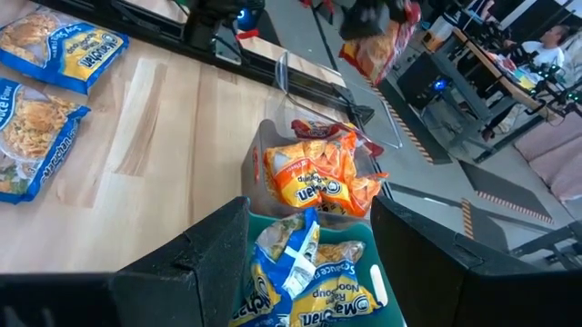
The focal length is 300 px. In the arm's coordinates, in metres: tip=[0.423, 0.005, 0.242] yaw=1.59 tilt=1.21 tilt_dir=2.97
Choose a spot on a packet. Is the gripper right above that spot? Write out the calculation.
Packet: at (57, 48)
Going straight down, the gripper lands: below the image
Offset right in the image ≈ -0.238 m
Offset up in the image ≈ 0.292 m
Image right, in the arm's axes = (cos(yaw), sin(yaw)) = (cos(1.59), sin(1.59)) = (-0.019, 1.000)
Image up, in the arm's axes = (-sin(yaw), cos(yaw)) = (-1.000, -0.019)
Move = offset right · image right + offset up · image up = -0.238 · (-0.019, 1.000) + 0.292 · (-1.000, -0.019) = (-0.287, -0.244) m
New position = tip + move = (0.423, 0.005) + (-0.287, -0.244) = (0.136, -0.239) m
Length of the move = √((-0.287)² + (-0.244)²) = 0.377 m
Lined up (within 0.02 m)? 0.377 ≥ 0.02, so no
